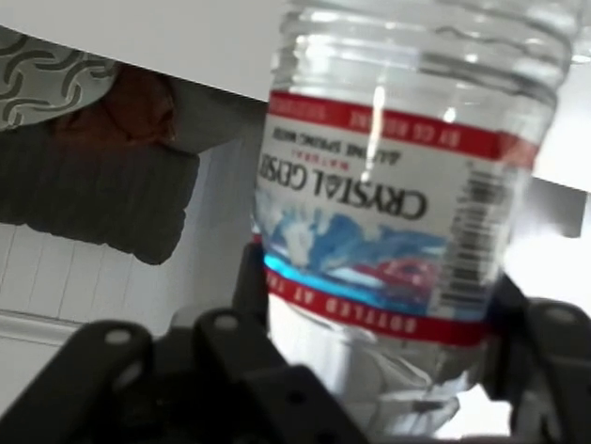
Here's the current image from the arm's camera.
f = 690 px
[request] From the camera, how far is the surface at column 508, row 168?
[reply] I'd estimate 12.1 cm.
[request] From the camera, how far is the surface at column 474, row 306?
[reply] I'd estimate 12.3 cm.
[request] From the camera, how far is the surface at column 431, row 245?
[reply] I'd estimate 11.9 cm.
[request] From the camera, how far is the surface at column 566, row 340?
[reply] I'd estimate 11.6 cm.
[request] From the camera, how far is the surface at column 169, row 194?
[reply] I'd estimate 163.2 cm.
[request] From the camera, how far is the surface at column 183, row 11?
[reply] I'd estimate 46.0 cm.
